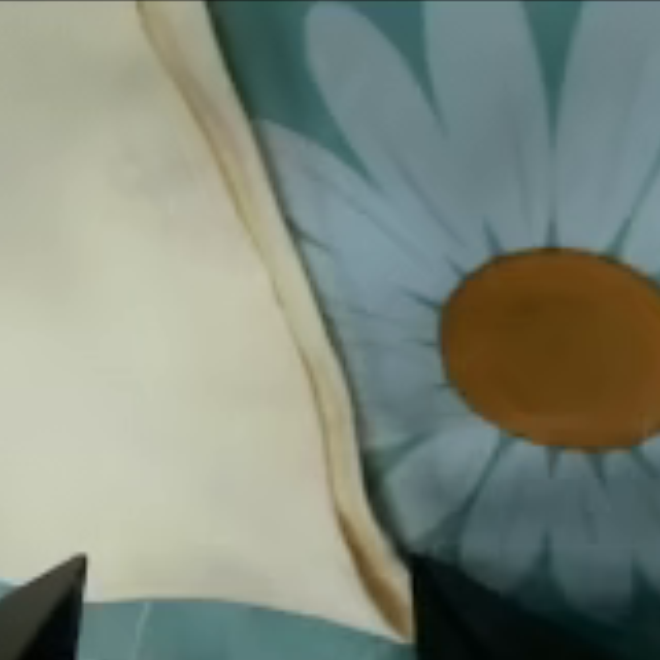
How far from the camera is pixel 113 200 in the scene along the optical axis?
177mm

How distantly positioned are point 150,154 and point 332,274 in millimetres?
39

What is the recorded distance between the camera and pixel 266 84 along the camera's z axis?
15.3 centimetres

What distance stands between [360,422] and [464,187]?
0.192ft

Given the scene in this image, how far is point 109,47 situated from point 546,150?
0.236 ft

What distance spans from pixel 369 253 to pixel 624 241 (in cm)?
4.1

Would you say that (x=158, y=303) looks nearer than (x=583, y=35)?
No

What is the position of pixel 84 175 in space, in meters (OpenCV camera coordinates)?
(-0.046, -0.029, 0.176)

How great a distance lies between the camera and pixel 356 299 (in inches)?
6.81

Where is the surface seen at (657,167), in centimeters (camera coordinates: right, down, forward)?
(4.6, -2.3, 14.1)

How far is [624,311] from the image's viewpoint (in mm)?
156

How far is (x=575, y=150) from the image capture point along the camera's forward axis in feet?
0.471

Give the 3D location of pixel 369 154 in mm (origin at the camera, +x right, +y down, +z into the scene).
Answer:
(6, -28, 155)

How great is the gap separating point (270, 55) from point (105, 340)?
7.7 centimetres

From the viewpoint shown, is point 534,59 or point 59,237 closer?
point 534,59

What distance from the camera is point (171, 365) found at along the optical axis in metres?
0.197

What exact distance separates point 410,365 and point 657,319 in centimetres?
4.4

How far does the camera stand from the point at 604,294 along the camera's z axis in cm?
15.5

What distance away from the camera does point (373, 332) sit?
176 mm

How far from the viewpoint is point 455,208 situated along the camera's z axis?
0.155 meters
